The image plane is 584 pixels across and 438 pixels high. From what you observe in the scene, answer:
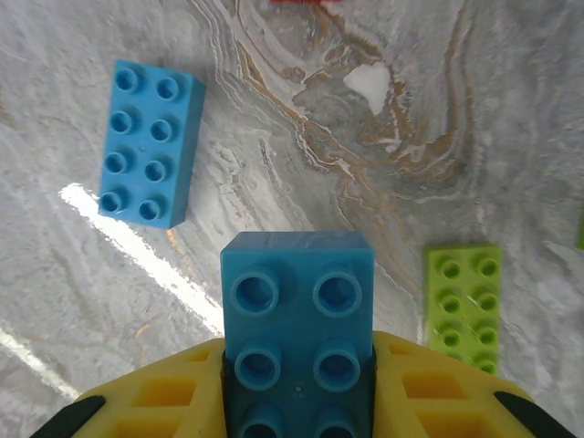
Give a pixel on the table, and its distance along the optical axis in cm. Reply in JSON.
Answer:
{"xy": [365, 164], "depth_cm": 16.1}

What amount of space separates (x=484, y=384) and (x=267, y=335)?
0.138 ft

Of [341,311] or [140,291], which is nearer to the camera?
[341,311]

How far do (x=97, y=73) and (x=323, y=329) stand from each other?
0.153 m

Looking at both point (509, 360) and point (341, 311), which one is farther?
point (509, 360)

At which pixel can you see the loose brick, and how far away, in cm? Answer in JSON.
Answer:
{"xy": [151, 142], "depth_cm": 14.3}

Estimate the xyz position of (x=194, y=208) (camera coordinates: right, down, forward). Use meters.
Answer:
(-0.046, -0.005, 0.166)

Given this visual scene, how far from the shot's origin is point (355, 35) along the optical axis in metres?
0.152

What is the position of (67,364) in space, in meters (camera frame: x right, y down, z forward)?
(-0.116, 0.075, 0.181)

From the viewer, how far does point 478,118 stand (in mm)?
156

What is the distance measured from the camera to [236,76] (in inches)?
6.15

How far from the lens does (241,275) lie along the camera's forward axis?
0.230ft

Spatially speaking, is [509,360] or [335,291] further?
[509,360]

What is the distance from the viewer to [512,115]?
156 millimetres

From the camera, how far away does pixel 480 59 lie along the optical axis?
15.2cm

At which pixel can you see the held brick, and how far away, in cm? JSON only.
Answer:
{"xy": [298, 311], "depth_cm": 7.3}

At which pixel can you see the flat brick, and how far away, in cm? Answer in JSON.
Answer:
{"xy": [464, 306], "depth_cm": 16.0}

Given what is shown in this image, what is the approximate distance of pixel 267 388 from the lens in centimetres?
7.2

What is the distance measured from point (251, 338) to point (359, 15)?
14.0 centimetres

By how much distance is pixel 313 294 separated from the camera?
0.069 meters

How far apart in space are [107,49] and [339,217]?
128mm
